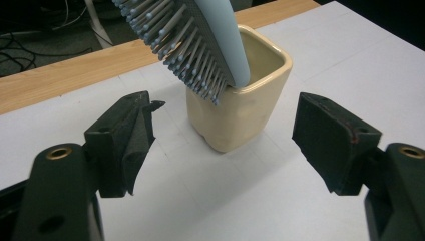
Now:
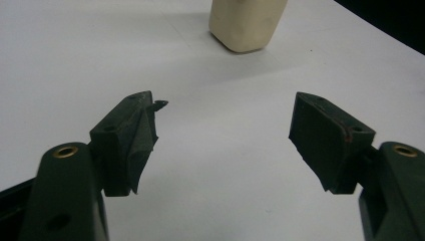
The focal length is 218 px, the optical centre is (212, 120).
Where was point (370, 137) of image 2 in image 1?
on the gripper
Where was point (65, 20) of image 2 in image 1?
[18, 153]
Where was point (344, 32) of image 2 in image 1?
[360, 62]
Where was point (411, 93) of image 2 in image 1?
out of view
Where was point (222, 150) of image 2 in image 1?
out of view
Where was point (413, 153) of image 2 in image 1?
on the gripper
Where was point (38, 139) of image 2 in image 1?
out of view
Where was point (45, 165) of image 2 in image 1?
on the gripper
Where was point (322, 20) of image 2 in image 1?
[331, 48]
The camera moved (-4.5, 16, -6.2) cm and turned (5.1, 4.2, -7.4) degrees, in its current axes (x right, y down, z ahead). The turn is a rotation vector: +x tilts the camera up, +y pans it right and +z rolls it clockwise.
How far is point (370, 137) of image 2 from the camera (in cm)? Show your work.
Same point in image 1: it moves with the camera, so can't triangulate
Estimated depth ~ 7.4 cm
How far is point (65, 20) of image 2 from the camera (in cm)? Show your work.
Same point in image 1: (18, 153)
Lens distortion: small
Without the rotation = (18, 153) rotated by (-5.1, -4.2, 7.4) degrees = (-20, 148)
Parallax in y = 148 - 20 = 128 px
Pixels from centre = 148 - 120 = 28 px
Depth = (focal length * move down - pixels from centre * move ahead) / parallax = (218 * 16 - 28 * (-6.2)) / 128 = (3488 - (-173.6)) / 128 = 3661.6 / 128 = 28.6 cm
